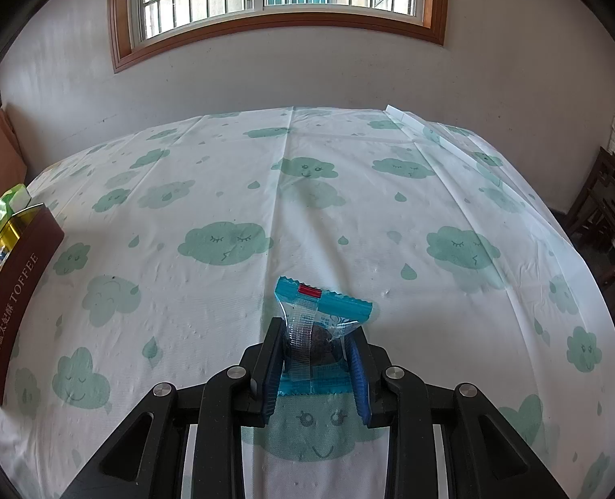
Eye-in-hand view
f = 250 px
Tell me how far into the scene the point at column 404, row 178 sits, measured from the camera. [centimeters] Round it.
23cm
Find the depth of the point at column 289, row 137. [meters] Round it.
0.30m
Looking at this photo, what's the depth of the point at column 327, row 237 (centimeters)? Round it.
18cm
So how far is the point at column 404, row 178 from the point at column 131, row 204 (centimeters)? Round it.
29cm
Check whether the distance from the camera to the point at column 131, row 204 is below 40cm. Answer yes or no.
yes
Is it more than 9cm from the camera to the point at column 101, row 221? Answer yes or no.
yes
